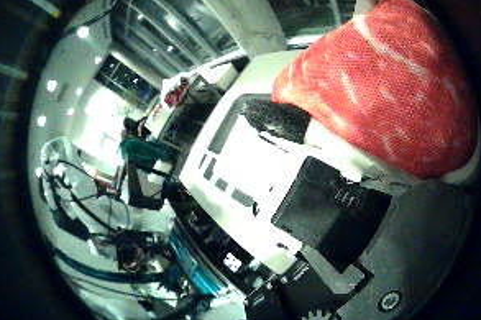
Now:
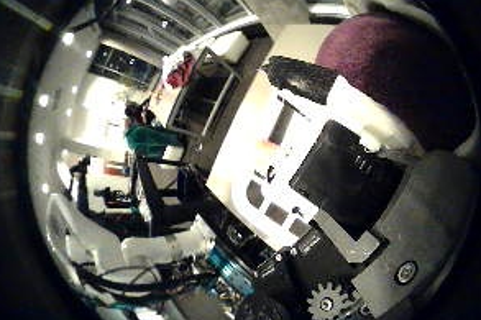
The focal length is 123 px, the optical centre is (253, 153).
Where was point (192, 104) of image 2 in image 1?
[185, 126]
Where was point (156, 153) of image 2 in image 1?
[146, 164]
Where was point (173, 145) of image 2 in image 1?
[162, 159]
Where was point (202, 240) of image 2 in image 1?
[164, 220]
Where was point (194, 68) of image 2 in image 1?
[188, 90]
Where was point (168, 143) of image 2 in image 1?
[158, 157]
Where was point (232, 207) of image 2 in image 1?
[194, 193]
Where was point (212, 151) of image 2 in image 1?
hidden
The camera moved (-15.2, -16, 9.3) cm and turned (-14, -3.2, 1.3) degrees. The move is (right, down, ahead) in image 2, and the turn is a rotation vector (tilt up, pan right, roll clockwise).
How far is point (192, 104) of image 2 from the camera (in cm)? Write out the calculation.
Same point in image 1: (185, 126)
Lens distortion: too large to triangulate
Depth by eye ≈ 207.4 cm
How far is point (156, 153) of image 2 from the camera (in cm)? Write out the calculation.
Same point in image 1: (146, 164)
Lens distortion: too large to triangulate
Depth by eye ≈ 170.7 cm
